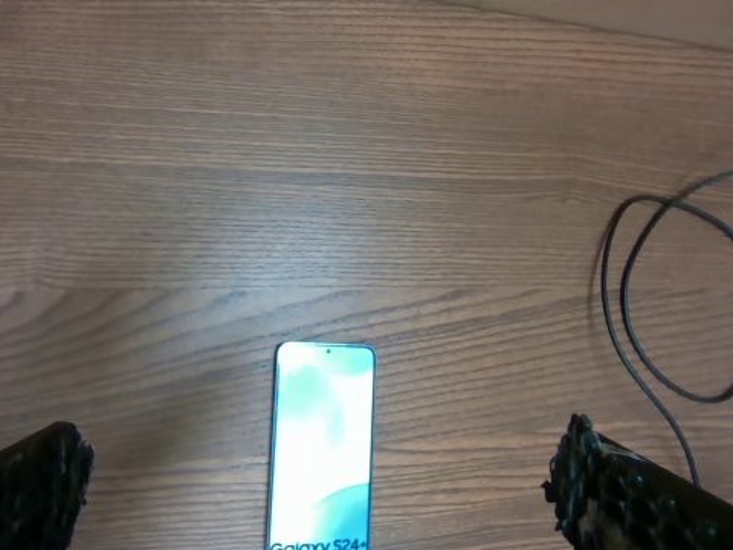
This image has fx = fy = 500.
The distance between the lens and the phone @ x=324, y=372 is 14.4 inches.
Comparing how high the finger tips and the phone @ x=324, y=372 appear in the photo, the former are lower.
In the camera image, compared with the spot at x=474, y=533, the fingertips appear higher.
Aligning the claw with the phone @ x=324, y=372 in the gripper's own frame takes 0.1 inches left and 6.0 inches down.
